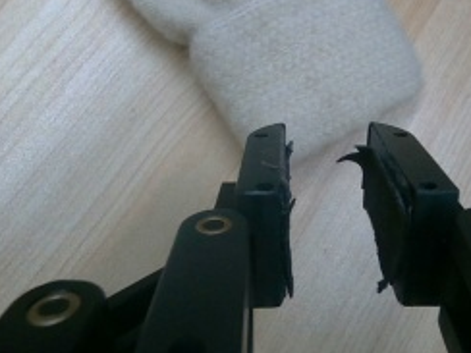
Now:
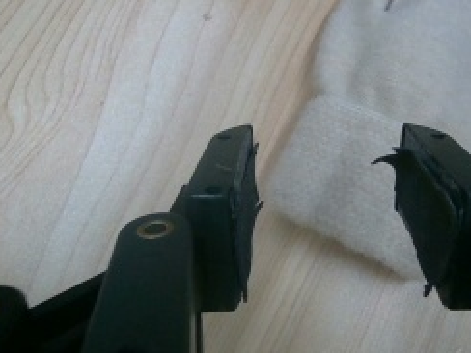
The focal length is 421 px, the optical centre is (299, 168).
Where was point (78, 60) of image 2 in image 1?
out of view
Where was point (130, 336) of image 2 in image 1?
on the gripper
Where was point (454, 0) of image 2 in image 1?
out of view
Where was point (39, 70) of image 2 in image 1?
out of view
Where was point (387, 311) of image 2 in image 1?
hidden
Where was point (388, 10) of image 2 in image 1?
out of view
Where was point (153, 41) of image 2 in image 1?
out of view
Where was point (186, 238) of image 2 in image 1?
on the gripper
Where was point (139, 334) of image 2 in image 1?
on the gripper
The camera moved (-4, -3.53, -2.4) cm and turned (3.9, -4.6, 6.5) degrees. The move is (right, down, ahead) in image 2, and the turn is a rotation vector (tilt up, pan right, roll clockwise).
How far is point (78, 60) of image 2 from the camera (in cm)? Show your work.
In image 1: out of view, so can't triangulate
Estimated depth ~ 18.3 cm
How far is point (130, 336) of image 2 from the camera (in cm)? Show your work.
In image 1: it moves with the camera, so can't triangulate
Estimated depth ~ 5.3 cm
